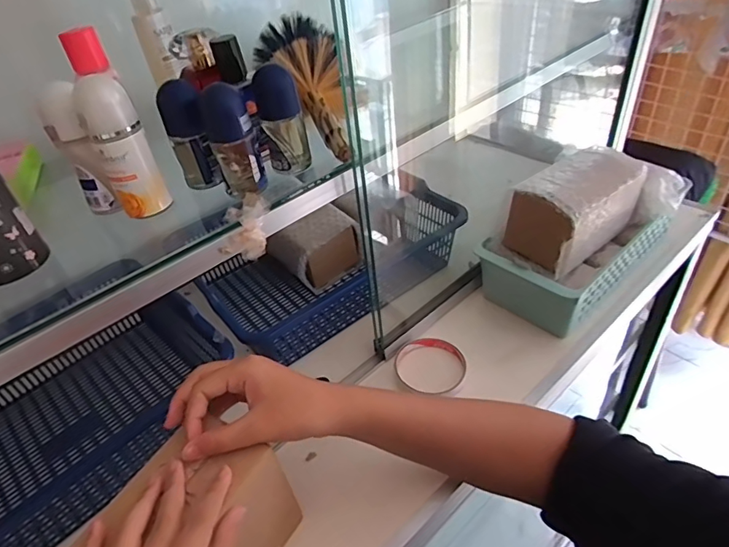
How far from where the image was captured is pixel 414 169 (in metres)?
0.998

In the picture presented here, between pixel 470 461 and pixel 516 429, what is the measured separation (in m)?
0.048

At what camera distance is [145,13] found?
437 mm

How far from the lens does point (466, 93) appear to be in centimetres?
184.6

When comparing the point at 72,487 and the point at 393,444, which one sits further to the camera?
the point at 72,487

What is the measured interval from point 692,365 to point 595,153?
5.447 ft

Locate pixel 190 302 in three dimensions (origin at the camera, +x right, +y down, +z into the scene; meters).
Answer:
(-0.198, 0.032, 0.535)

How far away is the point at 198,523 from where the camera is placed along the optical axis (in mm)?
312

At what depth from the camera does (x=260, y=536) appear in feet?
1.260

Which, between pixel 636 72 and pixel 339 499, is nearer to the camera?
pixel 339 499

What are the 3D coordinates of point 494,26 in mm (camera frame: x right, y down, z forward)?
(427, -817, 1575)

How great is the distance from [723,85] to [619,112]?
960 mm

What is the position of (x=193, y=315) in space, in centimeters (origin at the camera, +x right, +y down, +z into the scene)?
(-19.4, 4.7, 53.2)

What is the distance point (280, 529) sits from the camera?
0.406 metres

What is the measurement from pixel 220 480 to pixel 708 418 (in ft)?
6.324

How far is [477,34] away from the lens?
164.7 cm

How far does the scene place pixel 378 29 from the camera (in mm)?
2192

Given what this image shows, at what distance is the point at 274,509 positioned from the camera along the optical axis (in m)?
0.393

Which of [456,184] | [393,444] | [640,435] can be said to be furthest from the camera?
[640,435]

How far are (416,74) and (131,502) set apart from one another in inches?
77.55

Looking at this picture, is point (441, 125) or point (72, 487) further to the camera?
point (441, 125)

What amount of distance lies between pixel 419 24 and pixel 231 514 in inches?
75.69

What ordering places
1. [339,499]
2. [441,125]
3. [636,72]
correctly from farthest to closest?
1. [441,125]
2. [636,72]
3. [339,499]
